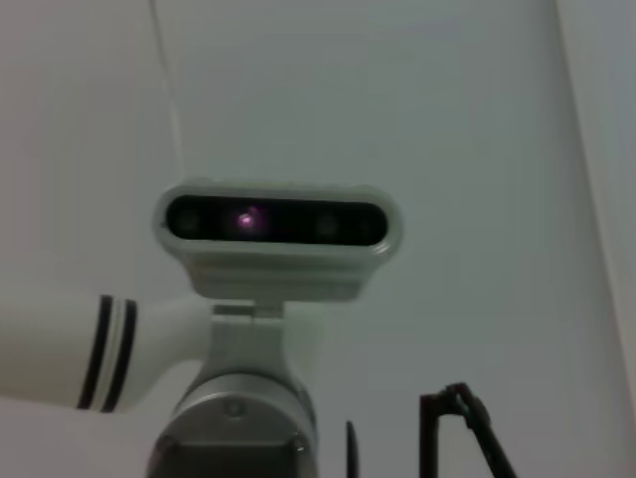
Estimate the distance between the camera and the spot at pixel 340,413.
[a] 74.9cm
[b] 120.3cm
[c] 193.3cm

a

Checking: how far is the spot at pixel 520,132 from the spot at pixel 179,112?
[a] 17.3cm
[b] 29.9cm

b

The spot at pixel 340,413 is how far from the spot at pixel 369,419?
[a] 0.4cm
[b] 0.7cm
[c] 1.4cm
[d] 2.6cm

d

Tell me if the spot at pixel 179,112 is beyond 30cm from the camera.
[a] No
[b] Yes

b

